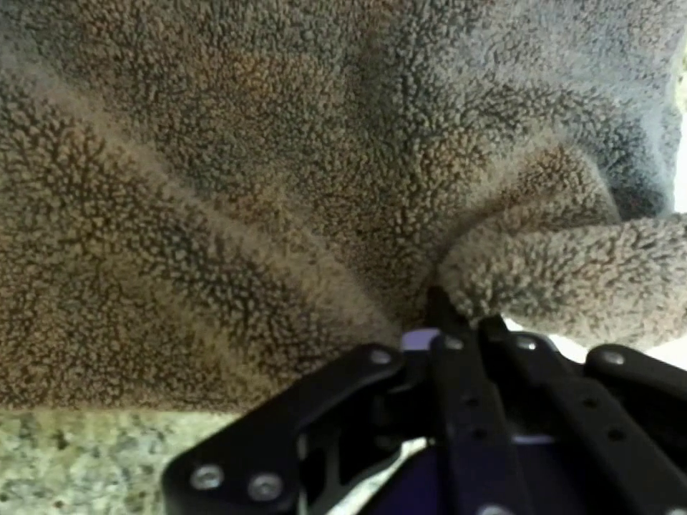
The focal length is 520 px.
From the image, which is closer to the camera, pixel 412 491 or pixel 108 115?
pixel 412 491

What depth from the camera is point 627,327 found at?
149mm

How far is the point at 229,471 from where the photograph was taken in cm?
8.7

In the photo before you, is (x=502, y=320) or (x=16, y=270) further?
(x=16, y=270)

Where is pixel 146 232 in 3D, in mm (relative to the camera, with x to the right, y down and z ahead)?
(-61, -8, 166)

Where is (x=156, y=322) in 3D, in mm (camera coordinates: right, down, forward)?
(-62, 22, 179)

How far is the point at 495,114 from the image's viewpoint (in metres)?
0.158

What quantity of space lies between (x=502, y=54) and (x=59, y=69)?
13.5cm

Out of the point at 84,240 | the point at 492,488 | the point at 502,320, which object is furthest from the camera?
the point at 84,240

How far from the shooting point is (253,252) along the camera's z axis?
166mm

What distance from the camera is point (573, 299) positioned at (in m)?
0.147

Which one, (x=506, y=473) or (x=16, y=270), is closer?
(x=506, y=473)

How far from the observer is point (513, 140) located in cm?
15.8

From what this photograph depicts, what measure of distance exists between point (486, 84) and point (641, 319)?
83mm

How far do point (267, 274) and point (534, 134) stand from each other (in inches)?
3.66

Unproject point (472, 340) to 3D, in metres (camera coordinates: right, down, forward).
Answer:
(0.032, 0.021, 0.129)

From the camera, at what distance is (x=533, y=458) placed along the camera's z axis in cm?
9.0

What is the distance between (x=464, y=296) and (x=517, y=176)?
40mm

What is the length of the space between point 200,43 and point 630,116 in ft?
0.444

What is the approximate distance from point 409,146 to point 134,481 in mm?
160

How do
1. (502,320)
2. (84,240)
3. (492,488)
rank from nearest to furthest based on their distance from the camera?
1. (492,488)
2. (502,320)
3. (84,240)

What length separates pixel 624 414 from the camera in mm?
91

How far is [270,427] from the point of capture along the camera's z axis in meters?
0.097
